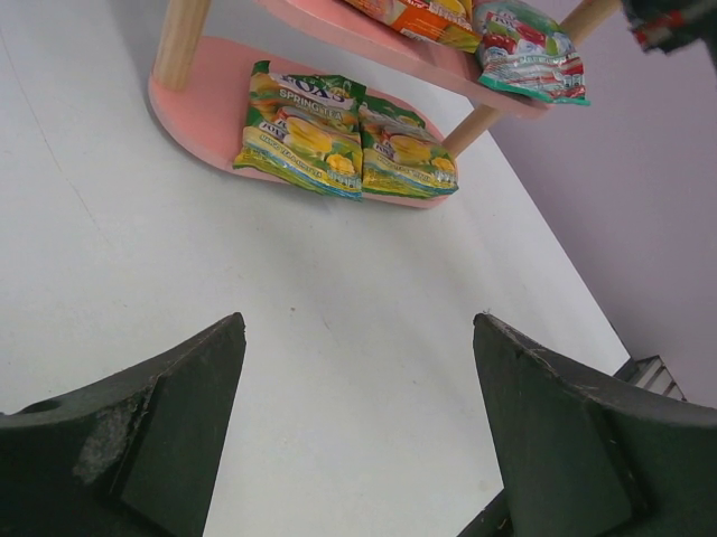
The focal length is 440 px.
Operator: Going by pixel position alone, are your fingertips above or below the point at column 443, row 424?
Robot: above
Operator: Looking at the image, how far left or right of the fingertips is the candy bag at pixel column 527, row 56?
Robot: right by 14.9 centimeters
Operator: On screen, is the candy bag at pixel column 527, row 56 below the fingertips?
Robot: no
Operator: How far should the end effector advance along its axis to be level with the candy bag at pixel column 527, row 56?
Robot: 31.0 centimeters
